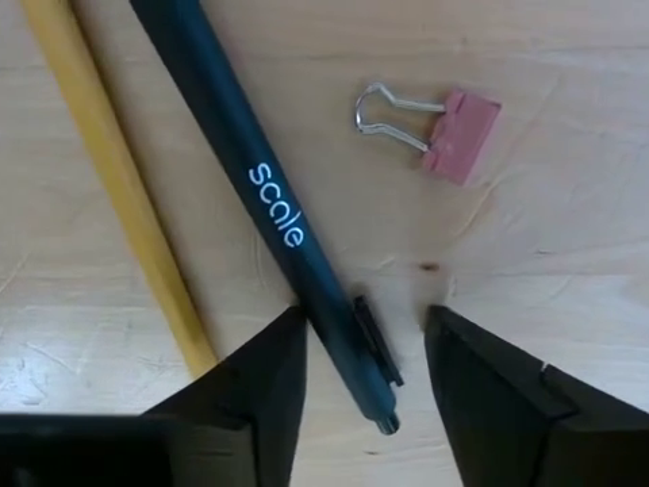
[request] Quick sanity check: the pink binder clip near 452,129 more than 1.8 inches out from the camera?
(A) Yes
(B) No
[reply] A
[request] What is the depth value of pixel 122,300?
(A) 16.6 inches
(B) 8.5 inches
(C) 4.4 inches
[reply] C
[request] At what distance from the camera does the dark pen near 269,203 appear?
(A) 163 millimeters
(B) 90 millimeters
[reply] B
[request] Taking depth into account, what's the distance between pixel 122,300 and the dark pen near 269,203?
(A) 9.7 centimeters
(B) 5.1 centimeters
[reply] B
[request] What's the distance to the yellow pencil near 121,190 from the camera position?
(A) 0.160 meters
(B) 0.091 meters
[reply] B
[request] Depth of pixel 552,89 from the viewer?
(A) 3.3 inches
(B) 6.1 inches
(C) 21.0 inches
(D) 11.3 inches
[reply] A
